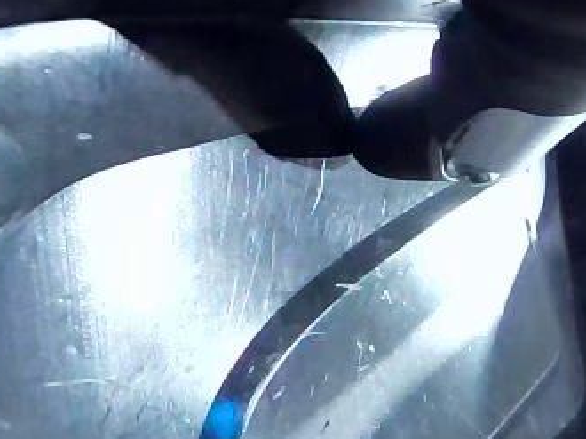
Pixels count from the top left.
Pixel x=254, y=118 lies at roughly 8.5 centimetres from the camera.
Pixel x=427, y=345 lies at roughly 12.8 centimetres from the camera.
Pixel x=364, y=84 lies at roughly 9.3 centimetres from the camera.
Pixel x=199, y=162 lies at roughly 8.0 centimetres from the camera.
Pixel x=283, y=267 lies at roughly 9.4 centimetres from the camera.
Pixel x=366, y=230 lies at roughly 10.8 centimetres from the camera.
